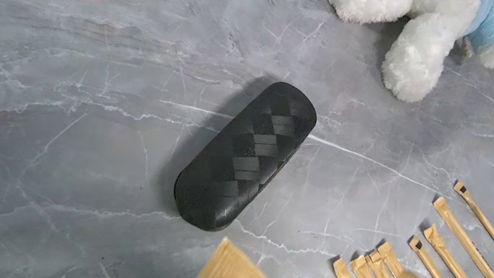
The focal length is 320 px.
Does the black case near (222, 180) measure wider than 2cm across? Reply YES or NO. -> YES
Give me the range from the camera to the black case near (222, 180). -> Approximately 0.256m.
